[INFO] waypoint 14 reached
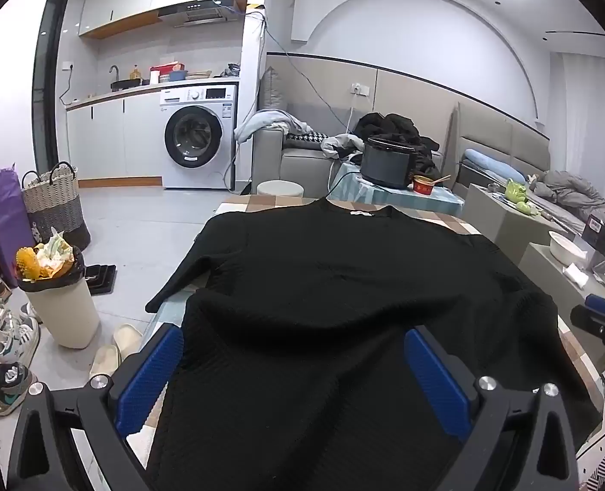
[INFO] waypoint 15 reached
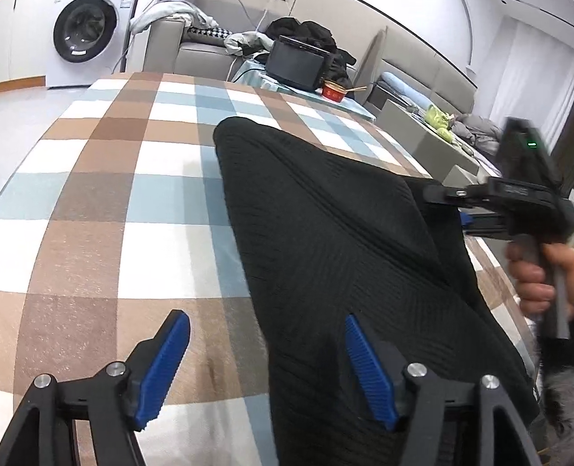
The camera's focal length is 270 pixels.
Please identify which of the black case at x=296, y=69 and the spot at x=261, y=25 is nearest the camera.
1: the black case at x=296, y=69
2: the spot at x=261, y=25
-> 1
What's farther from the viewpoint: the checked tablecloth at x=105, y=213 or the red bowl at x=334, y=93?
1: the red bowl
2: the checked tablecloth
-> 1
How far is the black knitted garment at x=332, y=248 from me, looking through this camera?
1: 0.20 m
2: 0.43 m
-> 1
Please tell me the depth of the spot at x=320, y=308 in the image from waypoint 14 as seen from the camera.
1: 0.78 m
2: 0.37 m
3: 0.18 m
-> 2
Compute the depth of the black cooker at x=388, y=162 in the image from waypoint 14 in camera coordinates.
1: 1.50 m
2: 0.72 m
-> 1
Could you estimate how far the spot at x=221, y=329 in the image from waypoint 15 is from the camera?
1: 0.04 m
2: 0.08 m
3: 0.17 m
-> 3
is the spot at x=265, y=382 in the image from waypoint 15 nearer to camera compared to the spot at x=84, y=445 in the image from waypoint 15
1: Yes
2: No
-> 2
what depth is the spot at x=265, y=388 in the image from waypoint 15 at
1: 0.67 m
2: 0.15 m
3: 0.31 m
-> 2
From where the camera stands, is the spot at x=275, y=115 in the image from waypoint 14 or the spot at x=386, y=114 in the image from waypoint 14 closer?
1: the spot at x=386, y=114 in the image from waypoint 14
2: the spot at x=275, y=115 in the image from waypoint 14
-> 2
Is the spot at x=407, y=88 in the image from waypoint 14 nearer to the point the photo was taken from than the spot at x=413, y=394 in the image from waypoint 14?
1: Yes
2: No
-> 2
